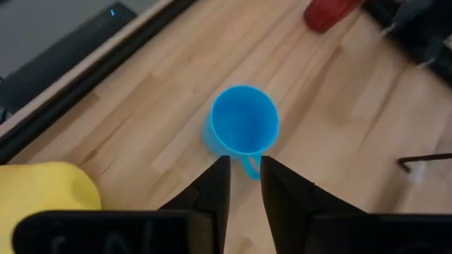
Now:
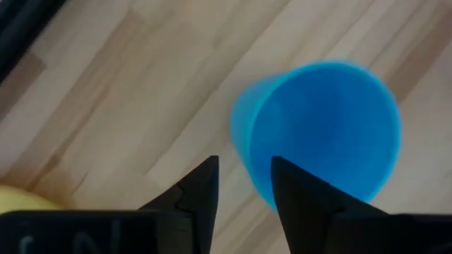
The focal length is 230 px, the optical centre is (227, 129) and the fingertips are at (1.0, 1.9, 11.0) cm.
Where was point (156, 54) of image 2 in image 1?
[161, 95]
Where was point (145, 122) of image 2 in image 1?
[152, 131]
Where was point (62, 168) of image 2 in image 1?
[97, 158]
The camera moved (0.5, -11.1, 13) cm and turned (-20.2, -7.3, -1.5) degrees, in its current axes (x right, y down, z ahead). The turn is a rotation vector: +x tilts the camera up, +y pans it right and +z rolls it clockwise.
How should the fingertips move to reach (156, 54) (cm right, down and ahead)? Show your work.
Match in image 1: (161, 95)
Lens distortion: small
Corrected for the turn = (161, 95) rotated by (20.2, 7.3, 1.5) degrees = (188, 4)
Disparity in y = 4 − 54 = -50 px
Pixels from centre = 4 − 129 = -125 px
Depth = (focal length × move down − pixels from centre × move ahead) ÷ disparity = (230 × (-11.1) − (-125) × 13) ÷ (-50) = (-2553 − (-1625)) ÷ (-50) = -928 ÷ (-50) = 18.6 cm
Right of the camera = (x − centre x) × depth ÷ focal length = (156 − 227) × 18.6 ÷ 230 = -5.7 cm
Down from the camera = (y − centre y) × depth ÷ focal length = (54 − 129) × 18.6 ÷ 230 = -6.1 cm
Offset = (right, down, depth) − fingertips = (-5.7, -6.1, 18.6) − (1.0, 1.9, 11.0) = (-6.7, -8.0, 7.6) cm
Between the fingers? no
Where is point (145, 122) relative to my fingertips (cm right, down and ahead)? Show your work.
Match in image 1: (152, 131)
Lens distortion: small
Corrected for the turn = (152, 131) rotated by (20.2, 7.3, 1.5) degrees = (181, 46)
Disparity in y = 46 − 122 = -76 px
Pixels from centre = 46 − 129 = -83 px
Depth = (focal length × move down − pixels from centre × move ahead) ÷ disparity = (230 × (-11.1) − (-83) × 13) ÷ (-76) = (-2553 − (-1079)) ÷ (-76) = -1474 ÷ (-76) = 19.4 cm
Right of the camera = (x − centre x) × depth ÷ focal length = (145 − 227) × 19.4 ÷ 230 = -6.9 cm
Down from the camera = (y − centre y) × depth ÷ focal length = (122 − 129) × 19.4 ÷ 230 = -0.6 cm
Offset = (right, down, depth) − fingertips = (-6.9, -0.6, 19.4) − (1.0, 1.9, 11.0) = (-7.9, -2.5, 8.4) cm
Between the fingers? no
